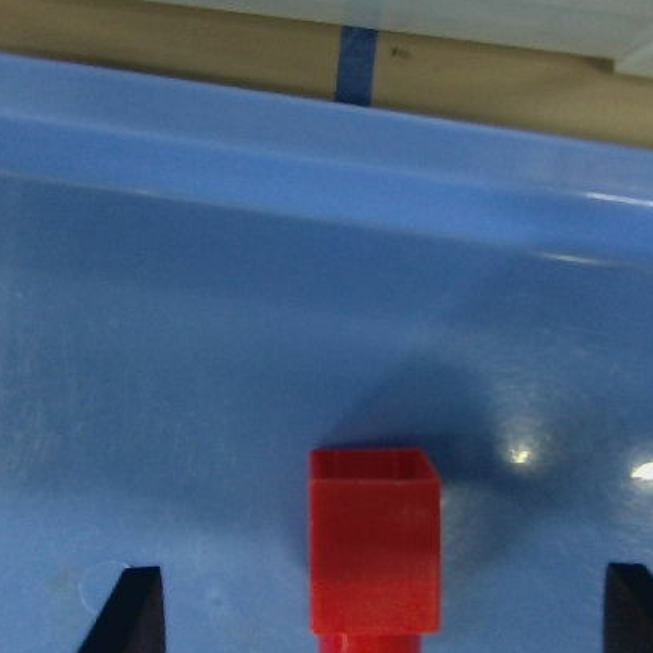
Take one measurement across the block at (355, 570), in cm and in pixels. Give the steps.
Real size ≈ 3.1 cm
Edge pixels: (309, 570), (442, 570)
Apparent size = 442 - 309 = 133 px
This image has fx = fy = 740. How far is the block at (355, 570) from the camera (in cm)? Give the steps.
Distance from the camera = focal length × real size / apparent size = 740 × 3.1 / 133 = 17.2 cm
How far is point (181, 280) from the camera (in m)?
0.202
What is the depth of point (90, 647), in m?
0.115
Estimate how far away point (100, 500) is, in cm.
20.4
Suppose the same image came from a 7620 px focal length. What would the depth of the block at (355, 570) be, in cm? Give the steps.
Distance from the camera = focal length × real size / apparent size = 7620 × 3.1 / 133 = 177.6 cm
